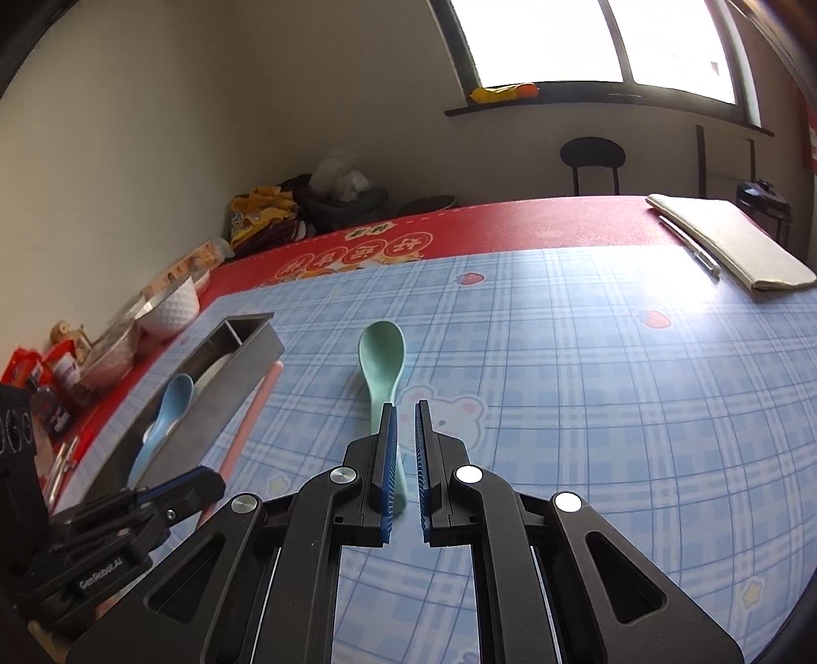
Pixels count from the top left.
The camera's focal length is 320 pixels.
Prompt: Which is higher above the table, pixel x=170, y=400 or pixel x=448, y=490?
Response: pixel x=448, y=490

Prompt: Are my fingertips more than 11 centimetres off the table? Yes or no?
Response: no

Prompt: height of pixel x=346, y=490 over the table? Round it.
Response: 8 centimetres

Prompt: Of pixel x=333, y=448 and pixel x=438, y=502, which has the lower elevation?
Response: pixel x=333, y=448

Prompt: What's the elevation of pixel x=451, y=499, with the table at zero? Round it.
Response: 7 centimetres

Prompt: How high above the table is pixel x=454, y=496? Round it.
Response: 7 centimetres

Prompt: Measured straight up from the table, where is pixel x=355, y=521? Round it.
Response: 8 centimetres

